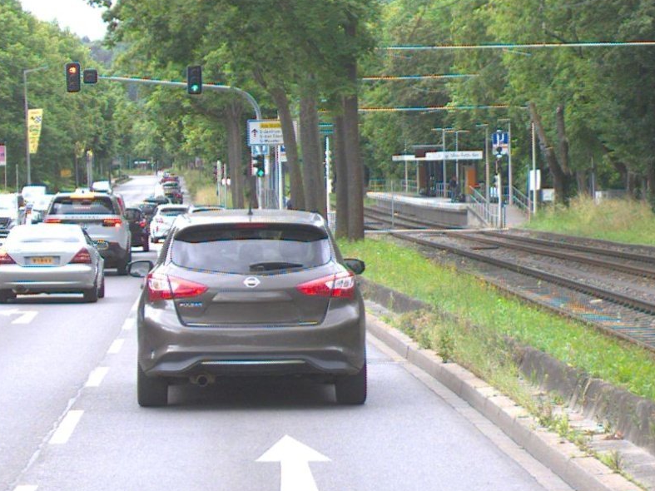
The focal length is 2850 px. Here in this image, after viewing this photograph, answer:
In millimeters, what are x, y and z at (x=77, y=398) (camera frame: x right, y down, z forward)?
(-2046, 1241, 23369)

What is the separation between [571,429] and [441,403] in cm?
431

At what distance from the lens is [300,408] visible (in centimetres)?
2184

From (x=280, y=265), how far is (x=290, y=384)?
1094mm

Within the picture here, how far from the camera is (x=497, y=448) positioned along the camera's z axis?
60.1 feet

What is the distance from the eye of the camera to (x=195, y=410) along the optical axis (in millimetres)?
21340

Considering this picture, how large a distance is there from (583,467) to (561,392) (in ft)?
16.5

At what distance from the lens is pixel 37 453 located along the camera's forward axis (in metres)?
18.2

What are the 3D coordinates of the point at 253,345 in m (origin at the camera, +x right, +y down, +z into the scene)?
(-0.54, 0.72, 20.73)

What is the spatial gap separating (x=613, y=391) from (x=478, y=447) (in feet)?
3.64

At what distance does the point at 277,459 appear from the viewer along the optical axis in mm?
17540

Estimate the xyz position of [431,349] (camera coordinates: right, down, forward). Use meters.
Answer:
(1.07, 1.06, 29.34)

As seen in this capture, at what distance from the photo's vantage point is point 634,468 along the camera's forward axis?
1513cm

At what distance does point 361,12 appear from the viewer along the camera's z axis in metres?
63.7

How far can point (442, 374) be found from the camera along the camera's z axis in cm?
2640

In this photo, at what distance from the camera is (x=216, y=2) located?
209 ft
